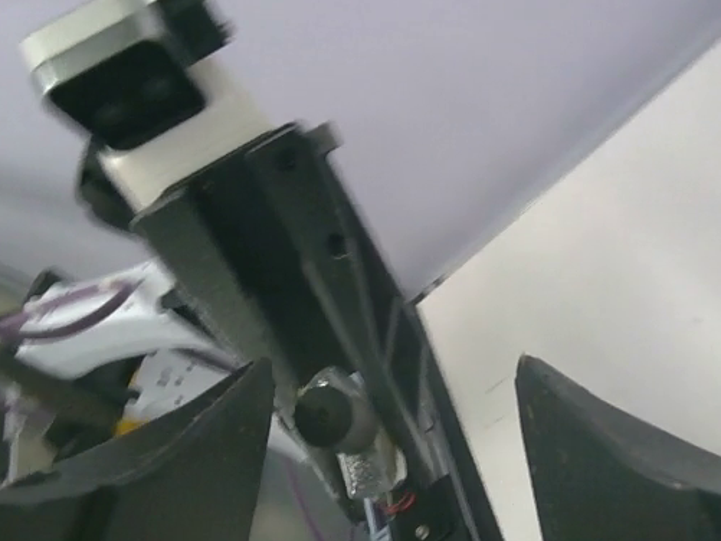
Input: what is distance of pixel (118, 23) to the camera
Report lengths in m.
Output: Approx. 0.179 m
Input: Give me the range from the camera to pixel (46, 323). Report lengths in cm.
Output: Approx. 42.3 cm
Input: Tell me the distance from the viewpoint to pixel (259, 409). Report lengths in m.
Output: Approx. 0.133 m
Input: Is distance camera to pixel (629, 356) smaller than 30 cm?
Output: No
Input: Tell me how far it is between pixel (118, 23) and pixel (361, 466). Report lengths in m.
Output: Approx. 0.152 m
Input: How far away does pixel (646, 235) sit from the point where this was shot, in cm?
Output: Approx. 58.5 cm
